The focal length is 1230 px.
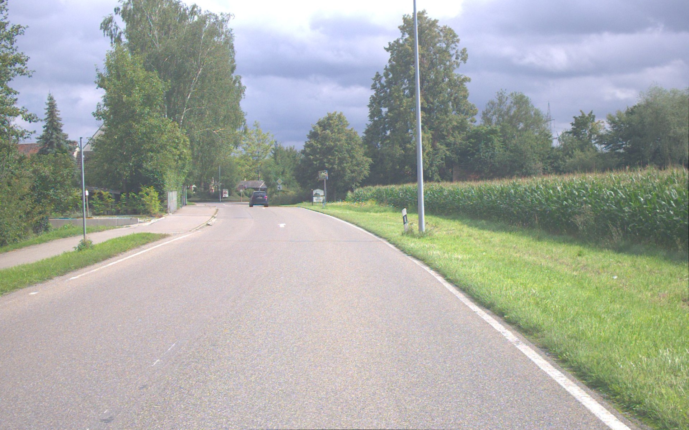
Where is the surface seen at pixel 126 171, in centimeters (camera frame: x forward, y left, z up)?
(7105, 1244, 224)

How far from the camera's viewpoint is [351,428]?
7.67 m

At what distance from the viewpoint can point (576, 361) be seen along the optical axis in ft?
34.6

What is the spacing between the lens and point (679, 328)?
12.4m

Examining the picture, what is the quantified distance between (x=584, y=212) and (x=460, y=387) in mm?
31395

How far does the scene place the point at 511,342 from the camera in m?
12.0

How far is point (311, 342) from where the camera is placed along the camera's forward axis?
39.4 feet

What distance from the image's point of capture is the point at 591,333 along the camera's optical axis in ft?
37.8

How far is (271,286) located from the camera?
18.9m

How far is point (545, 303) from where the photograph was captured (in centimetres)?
1468

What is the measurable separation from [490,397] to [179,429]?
7.72 feet

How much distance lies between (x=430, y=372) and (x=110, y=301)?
8.03 metres

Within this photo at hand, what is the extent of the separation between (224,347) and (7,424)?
381 centimetres

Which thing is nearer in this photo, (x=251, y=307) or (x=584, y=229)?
(x=251, y=307)

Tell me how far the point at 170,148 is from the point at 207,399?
2480 inches

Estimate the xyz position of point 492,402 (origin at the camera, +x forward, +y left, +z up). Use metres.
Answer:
(8.58, -1.05, -1.33)

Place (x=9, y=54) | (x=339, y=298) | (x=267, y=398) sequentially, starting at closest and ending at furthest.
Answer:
(x=267, y=398)
(x=339, y=298)
(x=9, y=54)

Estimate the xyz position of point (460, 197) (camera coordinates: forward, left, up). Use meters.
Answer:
(67.96, -6.52, 0.71)

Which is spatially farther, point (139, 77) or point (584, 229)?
point (139, 77)

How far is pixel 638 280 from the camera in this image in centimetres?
2018

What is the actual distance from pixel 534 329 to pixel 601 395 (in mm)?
3970

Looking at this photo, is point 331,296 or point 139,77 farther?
point 139,77

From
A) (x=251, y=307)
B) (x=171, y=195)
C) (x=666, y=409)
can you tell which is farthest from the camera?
(x=171, y=195)
